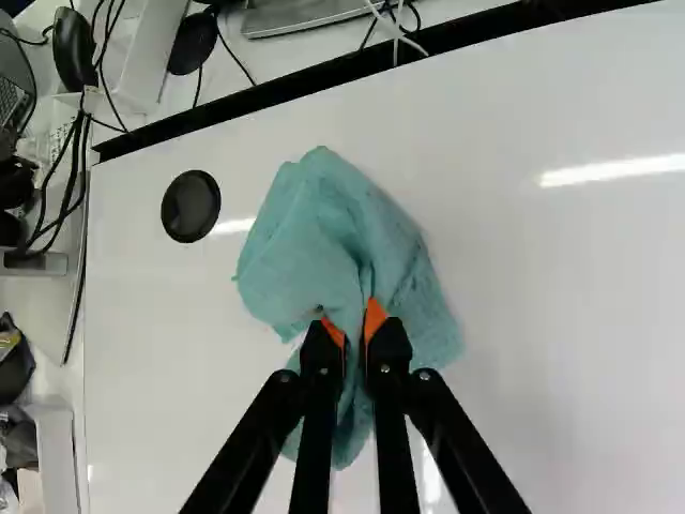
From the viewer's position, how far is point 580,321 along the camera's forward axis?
194mm

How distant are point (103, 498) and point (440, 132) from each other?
58.1 cm

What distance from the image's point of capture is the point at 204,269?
29.3cm

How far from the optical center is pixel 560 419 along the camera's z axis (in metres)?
0.191

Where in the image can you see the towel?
(333, 229)

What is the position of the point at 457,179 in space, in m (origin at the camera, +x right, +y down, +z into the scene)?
(0.094, -0.078, 0.228)

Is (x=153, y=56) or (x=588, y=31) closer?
(x=588, y=31)

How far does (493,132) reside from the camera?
0.734 ft

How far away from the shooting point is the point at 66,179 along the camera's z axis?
0.427 m

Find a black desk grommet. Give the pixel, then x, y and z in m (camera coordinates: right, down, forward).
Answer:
(191, 207), at (-0.194, -0.071, 0.306)

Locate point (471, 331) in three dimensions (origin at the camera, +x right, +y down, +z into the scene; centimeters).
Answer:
(10.0, 5.4, 21.4)

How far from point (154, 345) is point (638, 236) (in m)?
0.483

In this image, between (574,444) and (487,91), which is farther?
(487,91)

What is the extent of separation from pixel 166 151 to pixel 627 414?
0.533 m

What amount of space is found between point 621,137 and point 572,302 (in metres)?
0.139

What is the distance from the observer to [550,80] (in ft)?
0.705

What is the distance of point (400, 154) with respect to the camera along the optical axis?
0.802ft

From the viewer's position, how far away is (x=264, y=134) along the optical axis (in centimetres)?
28.8
